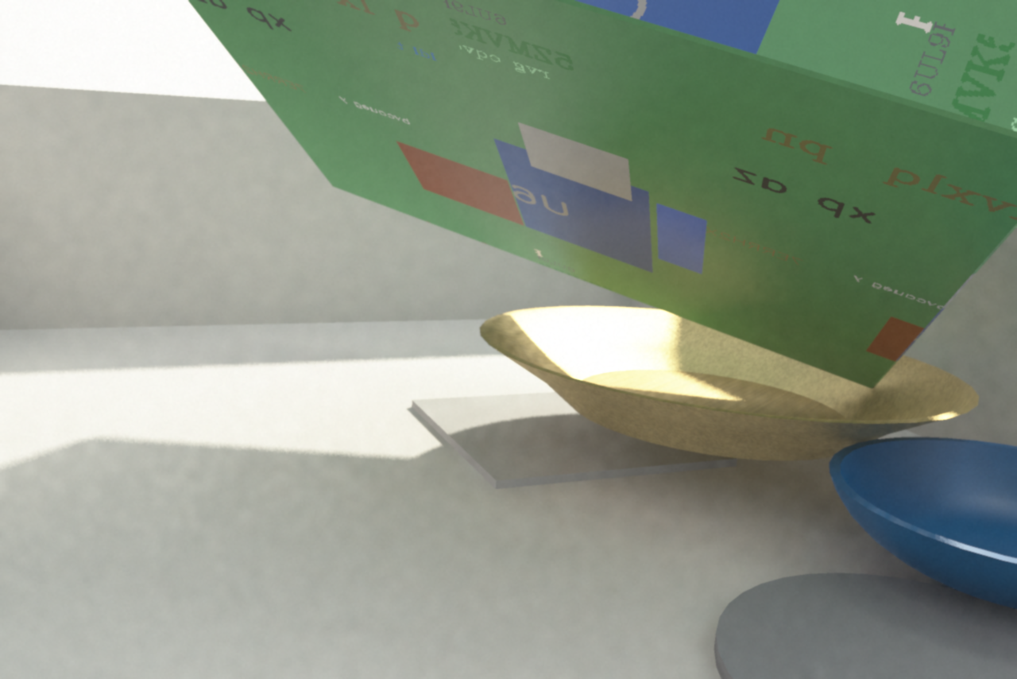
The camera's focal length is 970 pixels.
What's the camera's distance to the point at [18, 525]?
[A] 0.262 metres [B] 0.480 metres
A
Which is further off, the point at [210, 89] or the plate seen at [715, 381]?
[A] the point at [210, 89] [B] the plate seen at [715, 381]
A
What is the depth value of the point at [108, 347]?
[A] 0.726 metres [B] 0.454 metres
B
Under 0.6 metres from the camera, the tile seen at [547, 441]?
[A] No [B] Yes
B
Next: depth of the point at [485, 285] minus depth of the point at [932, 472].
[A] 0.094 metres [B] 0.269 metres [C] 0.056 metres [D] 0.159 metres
B
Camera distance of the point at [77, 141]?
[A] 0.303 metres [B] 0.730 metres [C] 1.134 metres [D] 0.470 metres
D
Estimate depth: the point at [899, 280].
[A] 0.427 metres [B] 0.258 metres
B
